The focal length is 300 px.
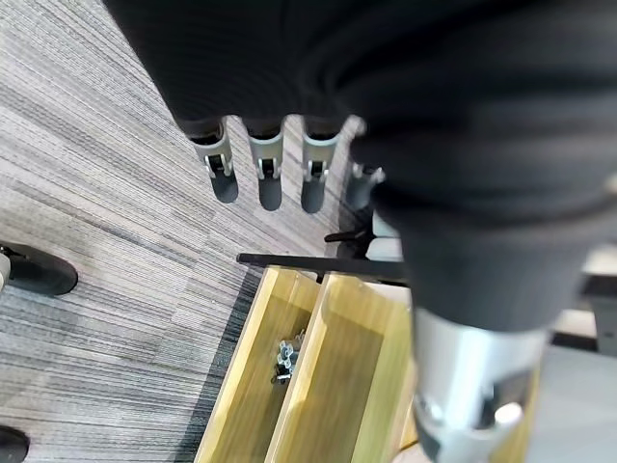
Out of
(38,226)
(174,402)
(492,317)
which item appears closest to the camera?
(492,317)

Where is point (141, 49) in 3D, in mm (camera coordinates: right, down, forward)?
(-38, -44, 65)

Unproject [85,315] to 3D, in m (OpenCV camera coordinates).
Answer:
(-0.415, 0.117, 0.547)

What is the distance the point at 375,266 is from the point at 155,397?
541 millimetres

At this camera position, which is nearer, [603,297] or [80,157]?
[603,297]

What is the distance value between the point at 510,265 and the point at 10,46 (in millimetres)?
728

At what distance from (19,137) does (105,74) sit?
7.12 inches

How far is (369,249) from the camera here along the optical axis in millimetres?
856

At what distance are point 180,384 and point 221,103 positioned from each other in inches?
28.78

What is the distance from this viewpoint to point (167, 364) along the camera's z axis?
65.0 centimetres

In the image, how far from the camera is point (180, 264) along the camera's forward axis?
65.7 cm

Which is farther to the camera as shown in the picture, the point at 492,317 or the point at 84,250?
the point at 84,250

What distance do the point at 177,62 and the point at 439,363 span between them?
0.092m

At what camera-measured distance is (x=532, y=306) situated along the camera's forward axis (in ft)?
0.193

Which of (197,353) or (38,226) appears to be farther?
(197,353)

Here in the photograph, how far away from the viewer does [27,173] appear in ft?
1.584

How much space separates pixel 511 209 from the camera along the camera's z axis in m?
0.053

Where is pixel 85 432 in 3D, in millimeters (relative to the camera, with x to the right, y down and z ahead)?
(-421, 333, 553)

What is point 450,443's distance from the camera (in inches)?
3.15

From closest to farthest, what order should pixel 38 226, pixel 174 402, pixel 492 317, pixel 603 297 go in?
pixel 492 317 → pixel 603 297 → pixel 38 226 → pixel 174 402

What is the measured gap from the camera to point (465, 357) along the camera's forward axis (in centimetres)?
6.8

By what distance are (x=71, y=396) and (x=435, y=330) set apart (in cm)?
70.0

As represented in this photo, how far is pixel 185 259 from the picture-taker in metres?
0.665
